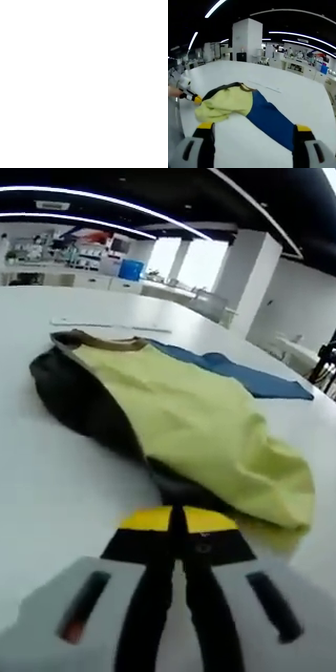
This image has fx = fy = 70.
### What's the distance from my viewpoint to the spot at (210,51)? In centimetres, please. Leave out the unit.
494.0

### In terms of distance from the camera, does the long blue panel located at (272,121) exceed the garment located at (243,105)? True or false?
False.

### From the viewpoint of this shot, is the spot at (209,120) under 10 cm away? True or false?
False.

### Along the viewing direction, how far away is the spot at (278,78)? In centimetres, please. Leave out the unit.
66.7

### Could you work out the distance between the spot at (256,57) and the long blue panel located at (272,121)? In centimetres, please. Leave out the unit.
301.3

